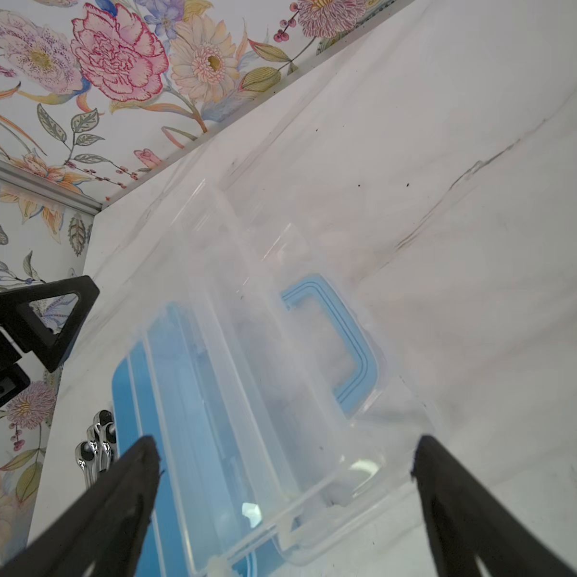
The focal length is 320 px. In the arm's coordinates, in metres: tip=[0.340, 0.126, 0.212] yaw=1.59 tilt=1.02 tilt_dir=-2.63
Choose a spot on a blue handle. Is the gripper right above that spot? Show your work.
Blue handle: pixel (310, 287)
Where the gripper would land: (444, 428)
Gap right in the image ≈ -0.110 m
Gap up in the image ≈ 0.129 m
Image right, in the arm's axes = (cos(yaw), sin(yaw)) = (cos(1.59), sin(1.59)) = (-0.019, 1.000)
Image up, in the arm's axes = (-sin(yaw), cos(yaw)) = (-1.000, -0.019)
Move = gap right · image right + gap up · image up = -0.110 · (-0.019, 1.000) + 0.129 · (-1.000, -0.019) = (-0.127, -0.112) m
Goal = tip + move = (0.340, 0.126) + (-0.127, -0.112) = (0.213, 0.014) m
Length of the move = √((-0.127)² + (-0.112)²) = 0.169 m
Lined up (within 0.02 m)? 0.169 ≥ 0.02, so no
